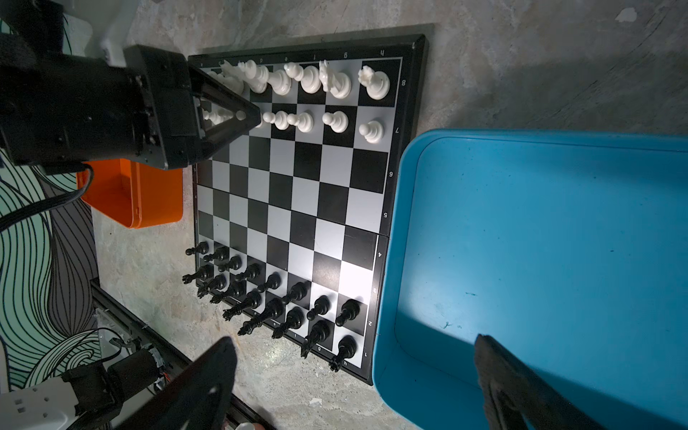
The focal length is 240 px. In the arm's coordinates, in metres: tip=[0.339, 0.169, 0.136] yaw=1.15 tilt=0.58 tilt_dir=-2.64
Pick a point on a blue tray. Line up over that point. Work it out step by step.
Blue tray: at (538, 242)
Where the gripper would land: (420, 257)
Error right in the image ≈ 0.080 m
Error up in the image ≈ 0.022 m
Image right, in the arm's axes = (cos(yaw), sin(yaw)) = (cos(1.15), sin(1.15)) = (0.408, 0.913)
Image up, in the arm's axes = (-sin(yaw), cos(yaw)) = (-0.913, 0.408)
Move = error right × image right + error up × image up = 0.080 × (0.408, 0.913) + 0.022 × (-0.913, 0.408) = (0.013, 0.082) m
Target = tip + move = (0.339, 0.169) + (0.013, 0.082) = (0.352, 0.251) m
Distance to move = √(0.013² + 0.082²) = 0.083 m
Already lined up (within 0.02 m)? 0.083 ≥ 0.02, so no
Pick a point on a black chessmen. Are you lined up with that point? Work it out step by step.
Black chessmen: at (349, 308)
Where the gripper would land: (420, 257)
Error right in the image ≈ -0.058 m
Error up in the image ≈ -0.048 m
Image right, in the arm's axes = (cos(yaw), sin(yaw)) = (cos(1.15), sin(1.15)) = (0.408, 0.913)
Image up, in the arm's axes = (-sin(yaw), cos(yaw)) = (-0.913, 0.408)
Move = error right × image right + error up × image up = -0.058 × (0.408, 0.913) + (-0.048) × (-0.913, 0.408) = (0.020, -0.073) m
Target = tip + move = (0.339, 0.169) + (0.020, -0.073) = (0.359, 0.096) m
Distance to move = √(0.020² + (-0.073)²) = 0.076 m
Lined up (within 0.02 m)? 0.076 ≥ 0.02, so no
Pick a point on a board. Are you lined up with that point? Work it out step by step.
Board: at (295, 193)
Where the gripper would land: (420, 257)
Error right in the image ≈ -0.121 m
Error up in the image ≈ 0.049 m
Image right, in the arm's axes = (cos(yaw), sin(yaw)) = (cos(1.15), sin(1.15)) = (0.408, 0.913)
Image up, in the arm's axes = (-sin(yaw), cos(yaw)) = (-0.913, 0.408)
Move = error right × image right + error up × image up = -0.121 × (0.408, 0.913) + 0.049 × (-0.913, 0.408) = (-0.094, -0.090) m
Target = tip + move = (0.339, 0.169) + (-0.094, -0.090) = (0.245, 0.079) m
Distance to move = √((-0.094)² + (-0.090)²) = 0.130 m
Lined up (within 0.02 m)? 0.130 ≥ 0.02, so no
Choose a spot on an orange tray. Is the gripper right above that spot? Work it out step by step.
Orange tray: at (134, 193)
Where the gripper would land: (420, 257)
Error right in the image ≈ -0.350 m
Error up in the image ≈ 0.046 m
Image right, in the arm's axes = (cos(yaw), sin(yaw)) = (cos(1.15), sin(1.15)) = (0.408, 0.913)
Image up, in the arm's axes = (-sin(yaw), cos(yaw)) = (-0.913, 0.408)
Move = error right × image right + error up × image up = -0.350 × (0.408, 0.913) + 0.046 × (-0.913, 0.408) = (-0.185, -0.301) m
Target = tip + move = (0.339, 0.169) + (-0.185, -0.301) = (0.154, -0.132) m
Distance to move = √((-0.185)² + (-0.301)²) = 0.353 m
Lined up (within 0.02 m)? 0.353 ≥ 0.02, so no
